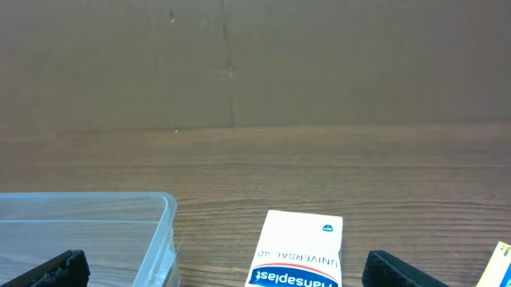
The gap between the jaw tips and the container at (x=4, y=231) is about 333 mm.
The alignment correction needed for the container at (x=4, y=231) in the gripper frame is 243 mm to the left and 134 mm down.
